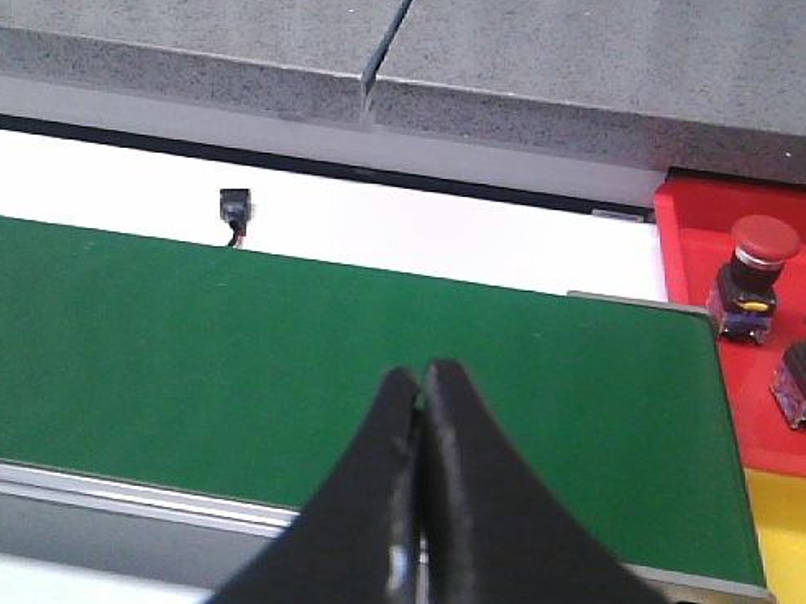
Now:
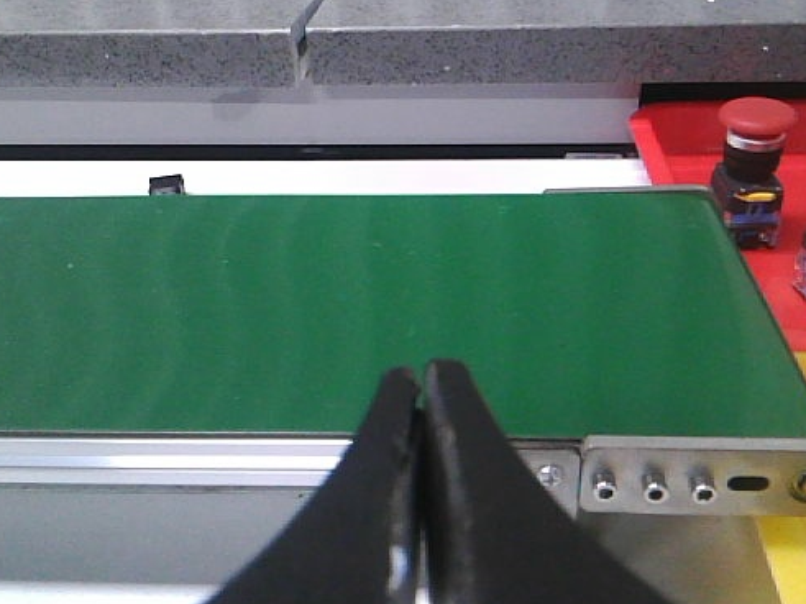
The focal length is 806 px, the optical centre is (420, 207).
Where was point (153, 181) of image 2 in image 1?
[224, 193]
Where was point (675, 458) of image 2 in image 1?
hidden
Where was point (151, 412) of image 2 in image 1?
[238, 478]
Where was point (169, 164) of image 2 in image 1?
[237, 170]
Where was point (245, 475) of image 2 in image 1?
hidden
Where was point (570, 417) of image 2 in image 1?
hidden
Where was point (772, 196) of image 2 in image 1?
[766, 307]
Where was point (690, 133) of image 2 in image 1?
[707, 212]
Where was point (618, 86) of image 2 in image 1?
[649, 162]
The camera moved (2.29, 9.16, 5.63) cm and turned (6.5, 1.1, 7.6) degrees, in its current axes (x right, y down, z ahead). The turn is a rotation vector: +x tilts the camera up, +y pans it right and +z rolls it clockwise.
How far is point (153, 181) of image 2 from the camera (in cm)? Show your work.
In image 1: (224, 193)
Lens distortion: small
Corrected for the turn = (224, 193) rotated by (-6.5, -1.1, -7.6) degrees = (212, 312)
Parallax in y = 312 - 181 = 131 px
Pixels from centre = 312 - 207 = 105 px
Depth = (focal length × move down - pixels from centre × move ahead) / parallax = (806 × 9.16 - 105 × 5.63) / 131 = (7382.96 - 591.15) / 131 = 6791.81 / 131 = 51.8 cm
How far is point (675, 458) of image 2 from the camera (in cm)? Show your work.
In image 1: hidden, so can't triangulate
Depth by eye ≈ 23.8 cm
